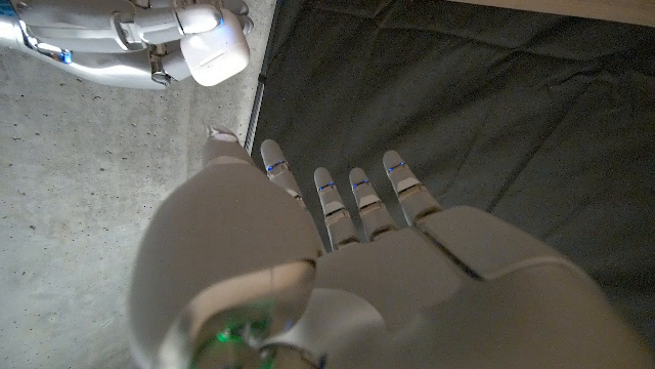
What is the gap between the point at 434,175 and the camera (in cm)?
52.9

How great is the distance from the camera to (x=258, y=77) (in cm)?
84.6

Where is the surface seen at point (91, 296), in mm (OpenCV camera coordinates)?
(-778, 327, 767)

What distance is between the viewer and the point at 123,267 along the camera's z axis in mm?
811

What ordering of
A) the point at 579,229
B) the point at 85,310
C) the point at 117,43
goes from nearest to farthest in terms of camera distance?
the point at 117,43 < the point at 579,229 < the point at 85,310

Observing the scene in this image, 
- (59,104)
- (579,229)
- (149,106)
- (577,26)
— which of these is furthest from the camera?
(149,106)

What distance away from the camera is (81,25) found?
0.159 meters

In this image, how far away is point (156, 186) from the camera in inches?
30.74

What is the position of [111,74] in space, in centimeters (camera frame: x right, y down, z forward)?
(-19.3, -9.7, 20.7)

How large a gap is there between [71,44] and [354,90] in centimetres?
52.8

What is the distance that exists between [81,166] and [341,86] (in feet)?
2.358

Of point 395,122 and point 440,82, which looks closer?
point 440,82

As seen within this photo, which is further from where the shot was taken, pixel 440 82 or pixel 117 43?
pixel 440 82

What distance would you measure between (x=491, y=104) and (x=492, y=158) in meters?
0.097

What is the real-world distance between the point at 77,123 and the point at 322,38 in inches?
25.68

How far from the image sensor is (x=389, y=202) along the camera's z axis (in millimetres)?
608

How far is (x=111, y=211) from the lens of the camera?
703mm

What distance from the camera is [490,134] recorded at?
453mm

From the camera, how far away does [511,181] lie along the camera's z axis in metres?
0.452

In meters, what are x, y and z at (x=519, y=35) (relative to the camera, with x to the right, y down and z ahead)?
(0.346, -0.251, 0.400)

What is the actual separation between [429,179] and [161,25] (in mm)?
530

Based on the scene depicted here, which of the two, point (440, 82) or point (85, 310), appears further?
point (85, 310)

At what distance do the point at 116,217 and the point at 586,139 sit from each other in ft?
3.806
